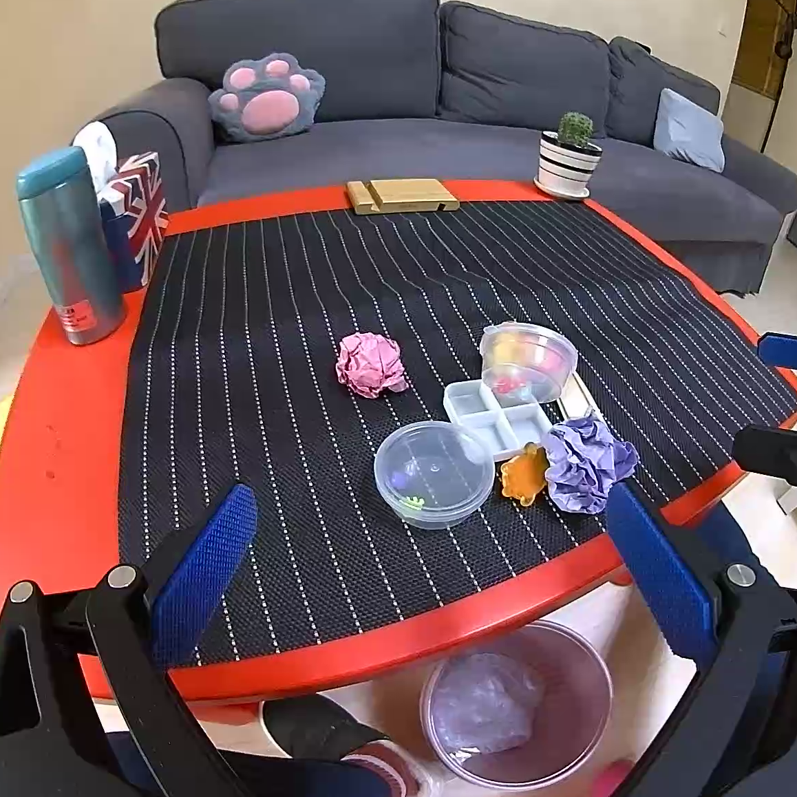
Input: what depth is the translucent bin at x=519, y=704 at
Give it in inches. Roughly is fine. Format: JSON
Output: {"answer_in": 18}
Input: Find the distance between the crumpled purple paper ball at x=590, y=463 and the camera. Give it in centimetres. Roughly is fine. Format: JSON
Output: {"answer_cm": 20}
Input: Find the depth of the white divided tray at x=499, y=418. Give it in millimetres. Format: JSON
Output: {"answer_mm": 249}
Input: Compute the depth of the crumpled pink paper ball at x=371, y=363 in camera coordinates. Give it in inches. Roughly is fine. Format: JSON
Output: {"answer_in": 10}
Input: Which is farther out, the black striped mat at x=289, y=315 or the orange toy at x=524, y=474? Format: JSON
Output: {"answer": "black striped mat"}
